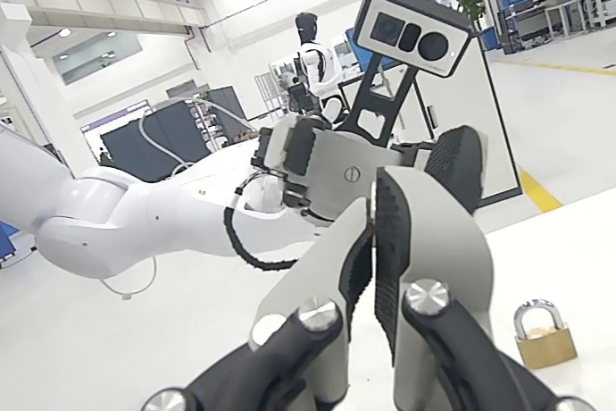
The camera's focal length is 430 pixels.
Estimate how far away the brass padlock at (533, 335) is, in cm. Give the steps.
True span ≈ 4.0 cm
Edges: (516, 341), (565, 325)
Span in pixels = √((565 - 516)² + (341 - 325)²) = 52 px
Depth = focal length · true span / span in pixels = 430 · 4.0 / 52 = 33.1 cm
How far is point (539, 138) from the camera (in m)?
3.134
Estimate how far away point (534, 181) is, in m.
2.512
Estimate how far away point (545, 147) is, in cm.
292.7
